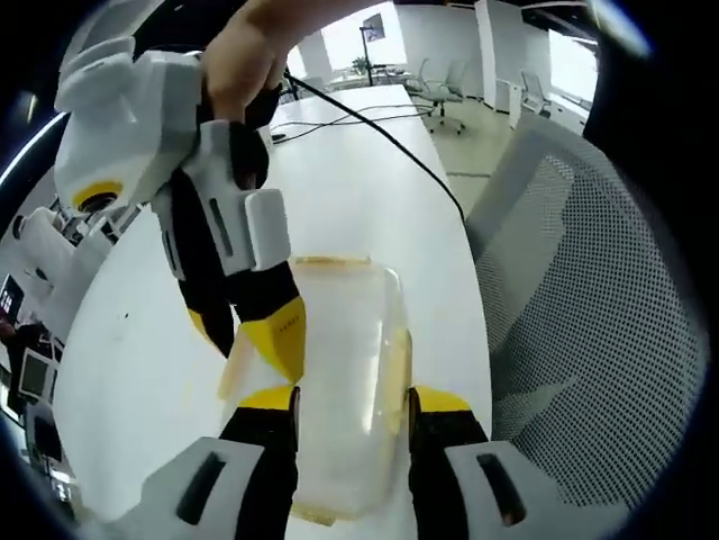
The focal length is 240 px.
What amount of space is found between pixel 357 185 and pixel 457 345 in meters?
0.30

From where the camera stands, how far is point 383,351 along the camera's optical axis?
20.5 centimetres

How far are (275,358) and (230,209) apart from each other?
0.230 feet

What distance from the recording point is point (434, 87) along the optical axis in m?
1.91

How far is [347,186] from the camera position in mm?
388

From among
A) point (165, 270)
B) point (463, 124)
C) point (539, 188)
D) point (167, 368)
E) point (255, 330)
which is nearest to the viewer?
point (255, 330)

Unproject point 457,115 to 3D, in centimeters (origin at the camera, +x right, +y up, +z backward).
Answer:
(153.2, 243.8, -271.3)

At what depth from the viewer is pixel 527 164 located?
180 millimetres

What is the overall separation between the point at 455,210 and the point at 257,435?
332 millimetres

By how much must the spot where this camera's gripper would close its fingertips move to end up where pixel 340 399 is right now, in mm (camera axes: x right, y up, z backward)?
(-10, -52, -59)

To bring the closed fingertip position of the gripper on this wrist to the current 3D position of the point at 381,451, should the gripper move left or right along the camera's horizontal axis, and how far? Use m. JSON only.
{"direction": "right", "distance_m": 0.023}

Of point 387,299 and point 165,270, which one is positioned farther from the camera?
point 165,270

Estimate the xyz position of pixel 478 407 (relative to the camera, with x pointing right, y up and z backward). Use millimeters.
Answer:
(100, -106, -156)

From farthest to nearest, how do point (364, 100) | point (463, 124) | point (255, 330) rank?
point (463, 124), point (364, 100), point (255, 330)

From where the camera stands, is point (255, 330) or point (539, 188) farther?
point (539, 188)

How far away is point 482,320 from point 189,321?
0.36 metres

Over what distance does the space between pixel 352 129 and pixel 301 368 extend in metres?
0.68

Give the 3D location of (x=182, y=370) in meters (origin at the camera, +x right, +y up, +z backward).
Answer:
(-0.213, -0.114, -0.219)

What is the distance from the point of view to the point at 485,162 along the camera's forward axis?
5.830 feet

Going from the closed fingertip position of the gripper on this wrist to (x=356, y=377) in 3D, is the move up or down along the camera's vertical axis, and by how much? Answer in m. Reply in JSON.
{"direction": "down", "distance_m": 0.035}

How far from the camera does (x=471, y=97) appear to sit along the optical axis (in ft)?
10.08

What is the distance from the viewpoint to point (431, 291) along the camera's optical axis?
0.764ft

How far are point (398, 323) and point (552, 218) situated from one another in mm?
194

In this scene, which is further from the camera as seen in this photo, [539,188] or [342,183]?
[342,183]

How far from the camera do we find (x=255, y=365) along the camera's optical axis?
21.0 cm

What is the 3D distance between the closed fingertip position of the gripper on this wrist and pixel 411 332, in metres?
0.10

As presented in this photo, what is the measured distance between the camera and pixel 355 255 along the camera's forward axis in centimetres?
28.1
